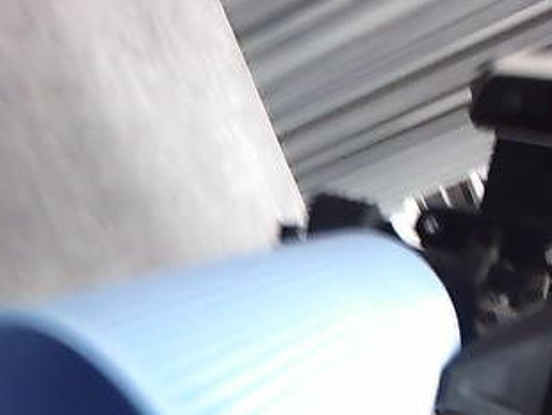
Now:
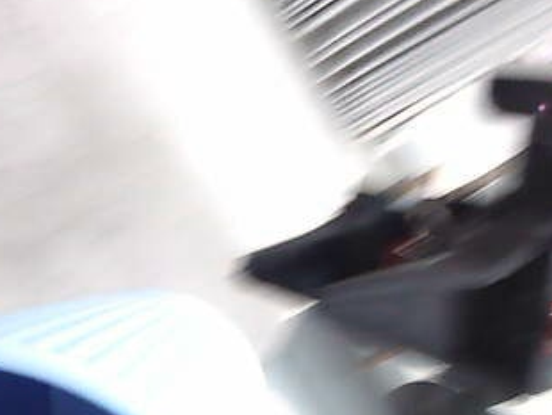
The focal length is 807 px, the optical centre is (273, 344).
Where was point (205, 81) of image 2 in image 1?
[191, 167]
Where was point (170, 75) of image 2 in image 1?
[167, 155]
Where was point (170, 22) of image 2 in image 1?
[167, 112]
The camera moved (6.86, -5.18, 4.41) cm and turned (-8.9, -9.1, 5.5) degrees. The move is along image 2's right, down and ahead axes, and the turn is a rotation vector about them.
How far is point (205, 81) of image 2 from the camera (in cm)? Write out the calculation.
In image 1: (191, 167)
Lens distortion: small
Corrected for the turn = (191, 167) rotated by (8.9, 9.1, -5.5) degrees = (295, 34)
Shift in x = 295 - 205 = 90 px
Pixels from centre = 295 - 273 = 22 px
Depth = (focal length · move right - pixels from centre · move ahead) / shift = (807 · 6.86 - 22 · 4.41) / 90 = (5536.02 - 97.02) / 90 = 5439 / 90 = 60.4 cm
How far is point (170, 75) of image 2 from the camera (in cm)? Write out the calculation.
In image 1: (167, 155)
Lens distortion: small
Corrected for the turn = (167, 155) rotated by (8.9, 9.1, -5.5) degrees = (269, 25)
Shift in x = 269 - 170 = 99 px
Pixels from centre = 269 - 273 = -4 px
Depth = (focal length · move right - pixels from centre · move ahead) / shift = (807 · 6.86 - (-4) · 4.41) / 99 = (5536.02 - (-17.64)) / 99 = 5553.66 / 99 = 56.1 cm
